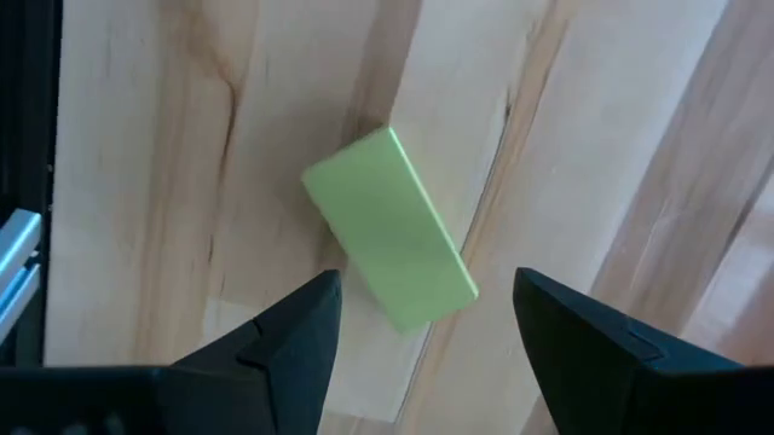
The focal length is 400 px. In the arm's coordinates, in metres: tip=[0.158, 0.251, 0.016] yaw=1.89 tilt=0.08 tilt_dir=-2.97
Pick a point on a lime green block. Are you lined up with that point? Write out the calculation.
Lime green block: pixel (364, 186)
Where the gripper would land: (429, 267)
Error right in the image: about -0.020 m
Error up in the image: about 0.026 m
Image right, in the arm's axes = (cos(yaw), sin(yaw)) = (cos(1.89), sin(1.89)) = (-0.314, 0.949)
Image up, in the arm's axes = (-sin(yaw), cos(yaw)) = (-0.949, -0.314)
Move = error right * image right + error up * image up = -0.020 * (-0.314, 0.949) + 0.026 * (-0.949, -0.314) = (-0.018, -0.027) m
Target = tip + move = (0.158, 0.251) + (-0.018, -0.027) = (0.140, 0.224) m
Length of the move = sqrt((-0.018)^2 + (-0.027)^2) = 0.032 m
Lined up (within 0.02 m)? 0.032 >= 0.02, so no
